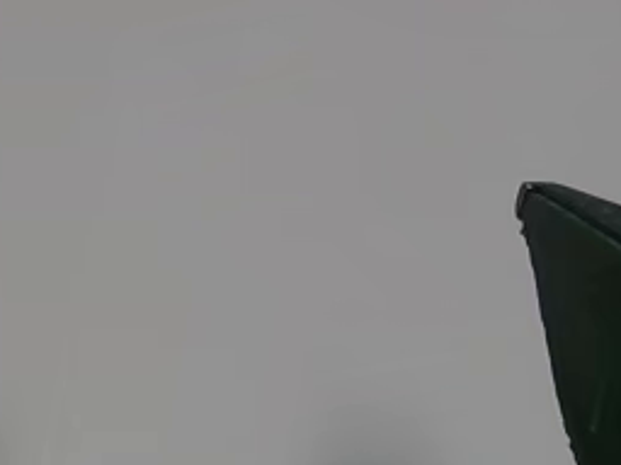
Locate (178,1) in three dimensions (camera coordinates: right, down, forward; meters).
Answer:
(-0.047, -0.081, 0.331)

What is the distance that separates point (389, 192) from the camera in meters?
0.26

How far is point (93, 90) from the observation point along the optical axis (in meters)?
0.29

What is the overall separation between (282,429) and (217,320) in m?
0.03

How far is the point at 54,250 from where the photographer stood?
0.777 feet

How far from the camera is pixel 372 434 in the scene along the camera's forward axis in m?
0.21

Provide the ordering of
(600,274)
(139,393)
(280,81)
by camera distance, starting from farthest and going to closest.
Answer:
1. (280,81)
2. (139,393)
3. (600,274)

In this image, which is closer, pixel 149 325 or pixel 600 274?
pixel 600 274

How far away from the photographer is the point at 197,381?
21.1 centimetres

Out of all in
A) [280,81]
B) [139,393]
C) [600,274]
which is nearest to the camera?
[600,274]

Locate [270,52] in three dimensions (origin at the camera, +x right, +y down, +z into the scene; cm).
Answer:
(-1.3, -5.8, 31.0)

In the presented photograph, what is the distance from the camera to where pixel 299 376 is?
0.703ft

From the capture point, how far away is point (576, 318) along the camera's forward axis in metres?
0.12

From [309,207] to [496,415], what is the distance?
71 millimetres

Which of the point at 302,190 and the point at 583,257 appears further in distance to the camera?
the point at 302,190

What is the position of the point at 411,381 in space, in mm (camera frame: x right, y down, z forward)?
(20, 31, 216)

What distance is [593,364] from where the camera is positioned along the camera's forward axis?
11.0 cm

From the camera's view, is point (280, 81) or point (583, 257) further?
point (280, 81)

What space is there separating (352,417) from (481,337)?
0.04 m

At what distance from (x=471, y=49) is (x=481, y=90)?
2.4 cm

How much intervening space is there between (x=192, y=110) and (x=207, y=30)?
4.7 cm

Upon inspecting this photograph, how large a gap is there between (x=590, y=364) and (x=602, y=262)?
0.01 m

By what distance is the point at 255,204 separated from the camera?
0.25 meters
